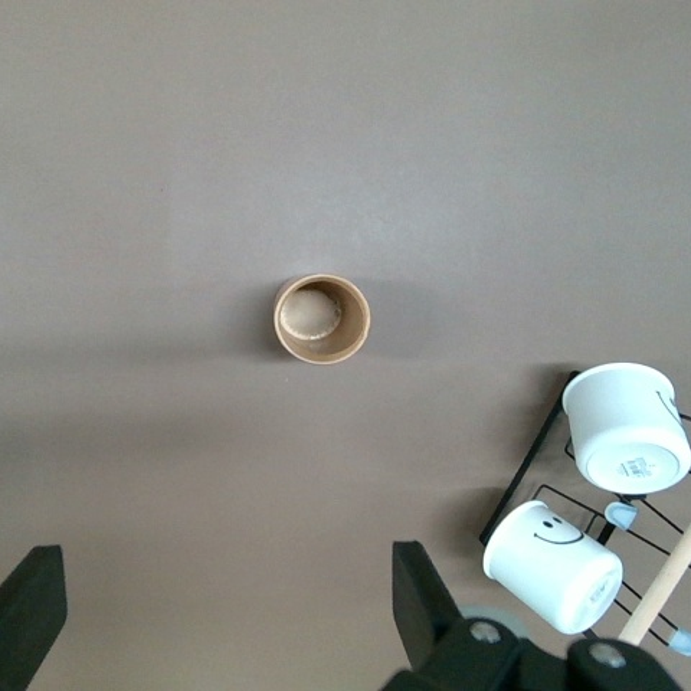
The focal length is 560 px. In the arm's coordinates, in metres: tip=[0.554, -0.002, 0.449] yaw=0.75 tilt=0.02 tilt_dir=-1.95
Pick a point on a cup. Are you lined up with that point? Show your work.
Cup: pixel (631, 445)
Where the gripper would land: (261, 351)
Offset right in the image ~ 0.314 m
Offset up in the image ~ -0.062 m
Image right, in the arm's axes = (cos(yaw), sin(yaw)) = (cos(0.75), sin(0.75)) = (0.732, 0.682)
Image up, in the arm's axes = (-sin(yaw), cos(yaw)) = (-0.682, 0.732)
Move = offset right * image right + offset up * image up = 0.314 * (0.732, 0.682) + (-0.062) * (-0.682, 0.732) = (0.272, 0.169) m
Target = tip + move = (0.554, -0.002) + (0.272, 0.169) = (0.826, 0.167) m
Distance to move = sqrt(0.272**2 + 0.169**2) = 0.320 m
Lined up (within 0.02 m)? 0.320 >= 0.02, so no
